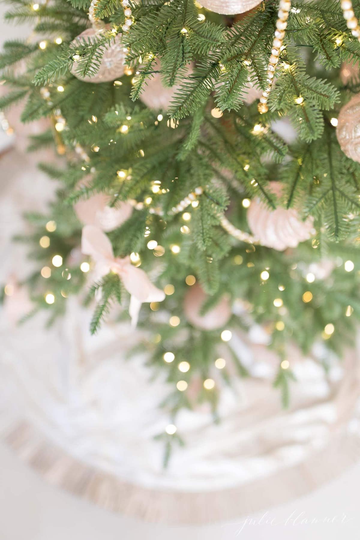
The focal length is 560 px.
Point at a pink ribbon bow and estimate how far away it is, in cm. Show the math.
Pixel: (121, 268)
Opposite edges: (82, 228), (147, 301)
Apparent span = √((147 − 82)² + (301 − 228)²) = 98 px
Real span ≈ 12.9 cm
Distance = focal length × real span / apparent span = 560 × 12.9 / 98 = 73.7 cm
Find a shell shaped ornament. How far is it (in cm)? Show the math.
Pixel: (278, 225)
Opposite edges: (247, 213), (310, 237)
Apparent span = √((310 − 247)² + (237 − 213)²) = 67 px
Real span ≈ 9.0 cm
Distance = focal length × real span / apparent span = 560 × 9.0 / 67 = 75.2 cm
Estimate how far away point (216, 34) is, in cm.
62.2
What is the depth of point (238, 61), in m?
0.61
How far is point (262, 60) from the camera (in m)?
0.62
